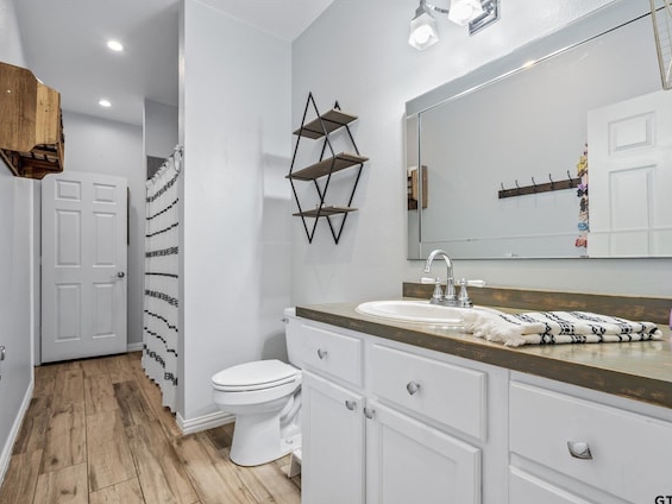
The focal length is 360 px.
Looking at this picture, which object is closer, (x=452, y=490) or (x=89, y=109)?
(x=452, y=490)

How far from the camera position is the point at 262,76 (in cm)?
253

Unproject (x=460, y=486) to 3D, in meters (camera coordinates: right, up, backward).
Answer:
(0.29, -0.54, -0.83)

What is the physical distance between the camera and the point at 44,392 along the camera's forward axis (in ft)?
9.18

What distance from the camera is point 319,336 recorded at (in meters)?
1.30

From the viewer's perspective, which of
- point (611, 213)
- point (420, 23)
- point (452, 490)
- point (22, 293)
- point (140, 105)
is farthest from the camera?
point (140, 105)

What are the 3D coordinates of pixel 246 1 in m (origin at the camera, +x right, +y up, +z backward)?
(-0.56, 1.57, -2.24)

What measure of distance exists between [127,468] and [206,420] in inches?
19.7

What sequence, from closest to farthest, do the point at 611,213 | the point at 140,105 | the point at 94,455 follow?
the point at 611,213
the point at 94,455
the point at 140,105

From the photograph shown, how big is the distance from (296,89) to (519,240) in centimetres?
195

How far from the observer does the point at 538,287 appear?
4.15 ft

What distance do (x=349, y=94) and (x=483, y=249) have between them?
123cm

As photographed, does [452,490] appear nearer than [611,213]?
Yes

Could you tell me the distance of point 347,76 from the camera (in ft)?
6.93

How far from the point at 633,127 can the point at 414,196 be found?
0.83m

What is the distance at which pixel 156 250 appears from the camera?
2855mm

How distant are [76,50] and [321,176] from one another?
233 centimetres

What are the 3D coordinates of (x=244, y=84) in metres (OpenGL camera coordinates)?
(-0.63, 1.14, -2.44)

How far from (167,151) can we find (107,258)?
1375mm

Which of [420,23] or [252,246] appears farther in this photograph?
[252,246]

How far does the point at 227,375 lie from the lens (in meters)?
1.95

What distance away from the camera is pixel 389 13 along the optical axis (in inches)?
72.2

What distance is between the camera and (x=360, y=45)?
79.7 inches
